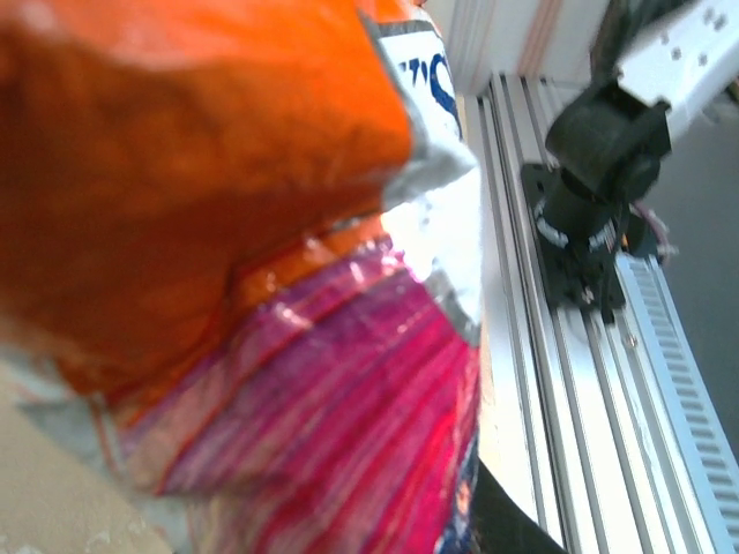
what is distance between pixel [602, 210] and pixel [607, 110]
Use cm. Number only. 8.8
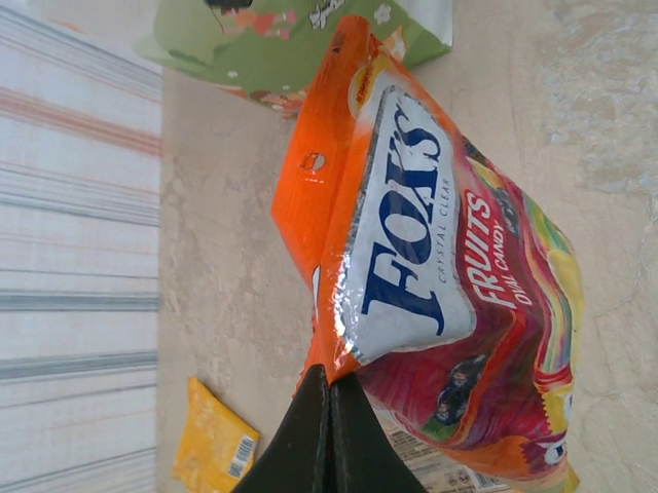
what is distance between pixel [81, 80] and pixel [49, 34]
Use cm. Number only. 7.3
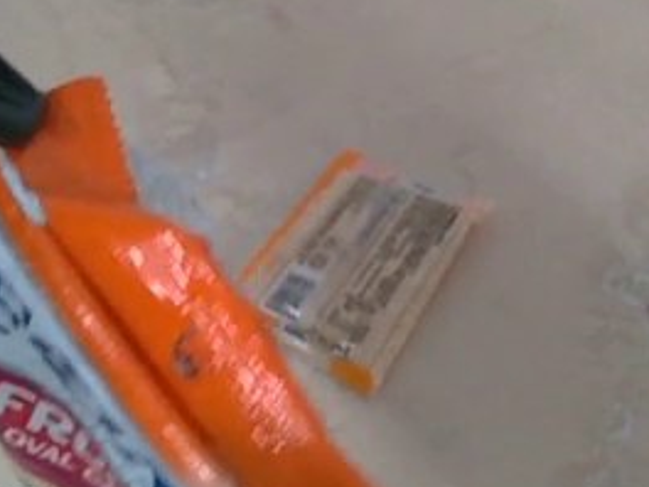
what is distance between pixel [1, 365] and pixel [247, 382]
Use cm. Number only. 5.7
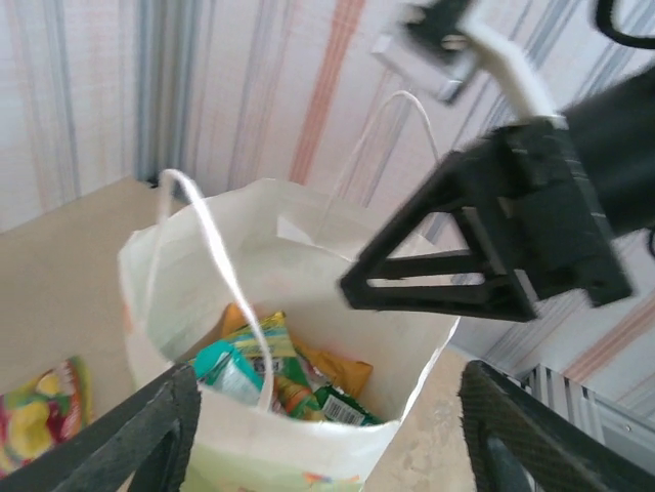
what is distance between pixel [398, 294] and pixel [269, 451]
Use cm. Number only. 10.1
